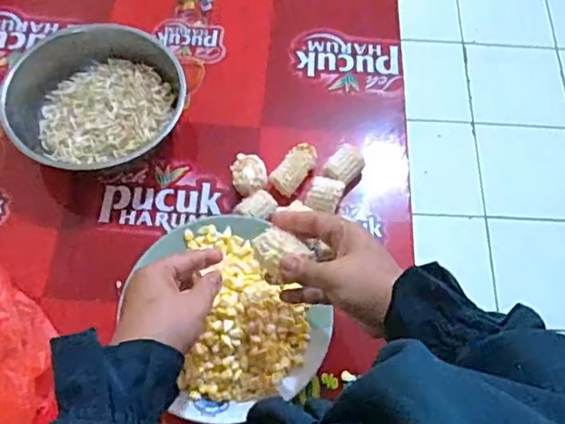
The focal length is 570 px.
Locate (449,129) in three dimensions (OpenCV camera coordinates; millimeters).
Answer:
(454, -223, 1532)

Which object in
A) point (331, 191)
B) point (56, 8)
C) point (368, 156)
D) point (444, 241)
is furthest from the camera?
point (444, 241)

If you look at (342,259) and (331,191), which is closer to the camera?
(342,259)

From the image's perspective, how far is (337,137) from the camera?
70.5cm

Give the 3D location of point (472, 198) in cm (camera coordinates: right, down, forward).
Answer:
(50.7, -3.5, 150.3)

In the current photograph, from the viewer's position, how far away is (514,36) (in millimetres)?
1834

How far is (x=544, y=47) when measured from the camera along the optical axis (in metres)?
1.758

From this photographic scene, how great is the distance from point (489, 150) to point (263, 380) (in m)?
1.282

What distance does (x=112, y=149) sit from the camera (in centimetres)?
66.8

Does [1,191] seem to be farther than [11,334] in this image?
Yes

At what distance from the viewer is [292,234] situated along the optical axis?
506 mm

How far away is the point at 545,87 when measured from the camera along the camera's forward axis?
5.721 ft

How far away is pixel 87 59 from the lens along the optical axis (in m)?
0.715

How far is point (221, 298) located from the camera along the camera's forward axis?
1.805 ft

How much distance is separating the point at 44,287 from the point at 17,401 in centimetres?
17.0

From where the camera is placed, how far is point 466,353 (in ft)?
1.275

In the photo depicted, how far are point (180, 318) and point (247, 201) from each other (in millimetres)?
235

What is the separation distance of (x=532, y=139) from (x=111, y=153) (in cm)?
130.2

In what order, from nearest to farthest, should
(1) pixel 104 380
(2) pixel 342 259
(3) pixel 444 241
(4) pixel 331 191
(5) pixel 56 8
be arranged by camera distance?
(1) pixel 104 380, (2) pixel 342 259, (4) pixel 331 191, (5) pixel 56 8, (3) pixel 444 241

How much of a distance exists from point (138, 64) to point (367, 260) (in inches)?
16.52

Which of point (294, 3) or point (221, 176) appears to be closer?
point (221, 176)

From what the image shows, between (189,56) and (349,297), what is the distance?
0.445 meters

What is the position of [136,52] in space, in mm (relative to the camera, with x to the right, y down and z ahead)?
(-177, -194, 699)
